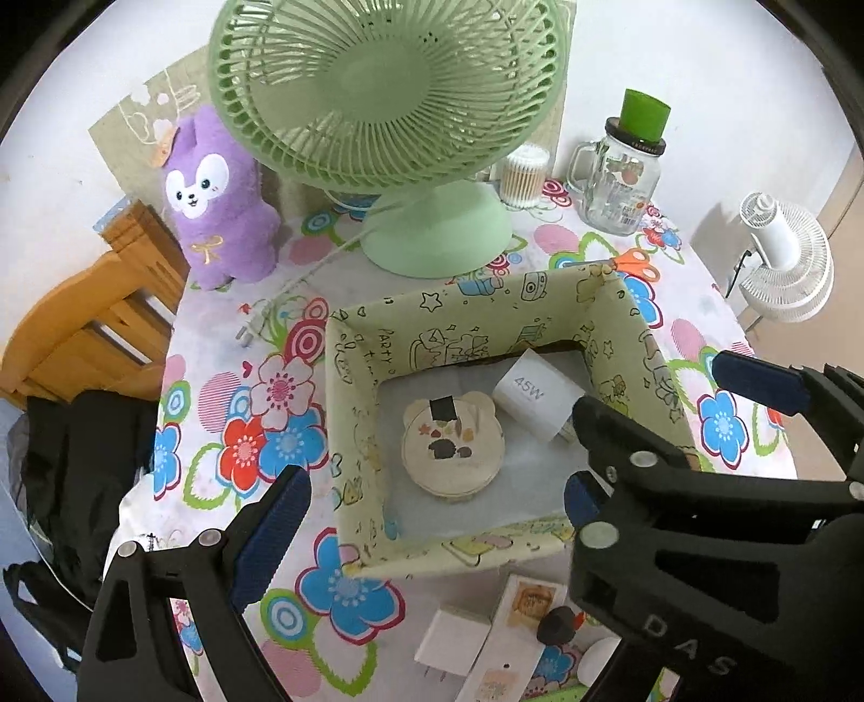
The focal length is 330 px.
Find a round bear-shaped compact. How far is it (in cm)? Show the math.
Pixel: (454, 437)
Edge pixels: (445, 397), (460, 499)
Span in the image = √((460 − 445)² + (499 − 397)²) = 103 px
True span ≈ 7.6 cm
Distance from the camera = focal length × true span ÷ span in the image = 330 × 7.6 ÷ 103 = 24.3 cm
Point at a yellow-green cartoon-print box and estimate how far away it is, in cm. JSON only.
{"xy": [391, 337], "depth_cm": 21.6}
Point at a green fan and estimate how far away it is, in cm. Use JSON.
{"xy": [394, 98], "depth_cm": 12.7}
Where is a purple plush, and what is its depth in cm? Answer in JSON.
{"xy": [223, 220], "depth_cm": 26.8}
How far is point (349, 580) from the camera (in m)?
0.21
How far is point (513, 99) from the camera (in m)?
0.13
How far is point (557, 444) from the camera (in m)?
0.24
